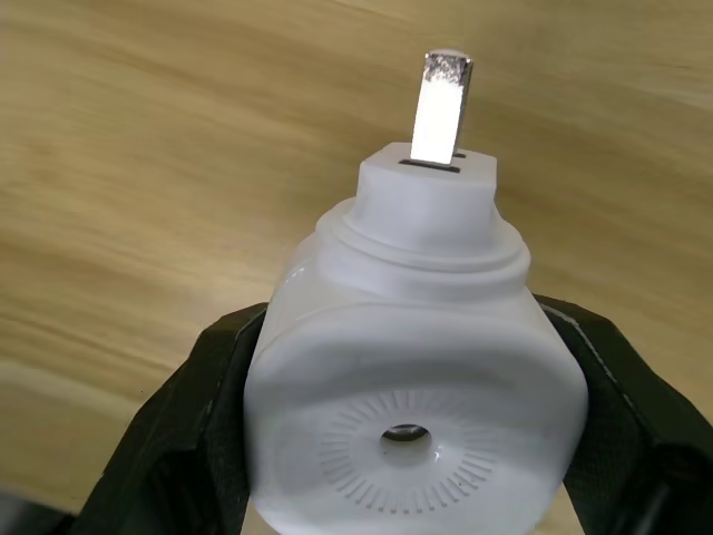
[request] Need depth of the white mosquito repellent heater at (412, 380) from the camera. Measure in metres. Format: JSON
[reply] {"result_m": 0.065}
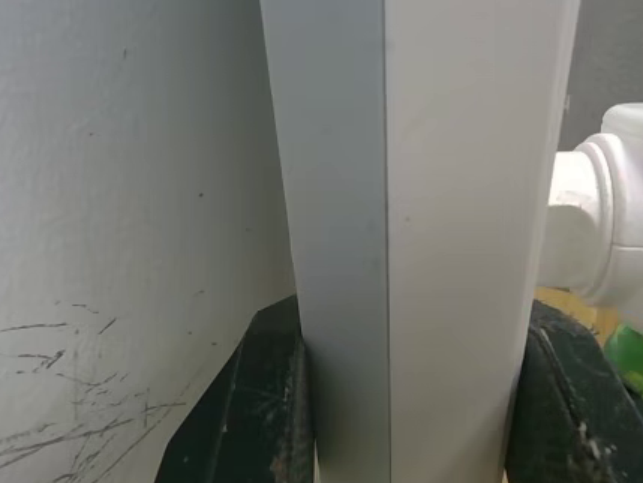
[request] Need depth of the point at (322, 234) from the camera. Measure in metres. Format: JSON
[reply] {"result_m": 0.067}
